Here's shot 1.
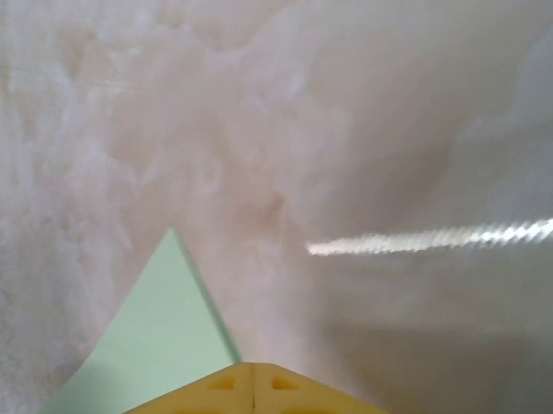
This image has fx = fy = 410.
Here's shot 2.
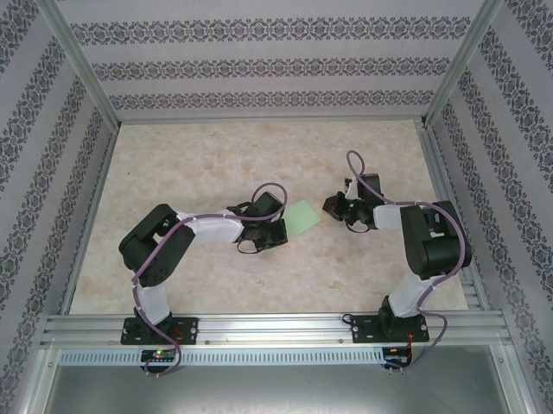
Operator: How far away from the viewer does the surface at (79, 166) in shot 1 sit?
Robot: ~19.8 cm.
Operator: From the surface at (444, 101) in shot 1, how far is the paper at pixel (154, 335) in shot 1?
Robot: ~13.1 cm.
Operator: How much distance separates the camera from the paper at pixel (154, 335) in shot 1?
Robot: ~15.7 cm.
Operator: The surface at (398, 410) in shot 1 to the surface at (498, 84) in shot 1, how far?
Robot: ~6.8 cm.
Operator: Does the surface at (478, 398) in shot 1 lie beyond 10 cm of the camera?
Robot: No.
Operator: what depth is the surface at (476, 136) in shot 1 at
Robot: ~7.7 cm.
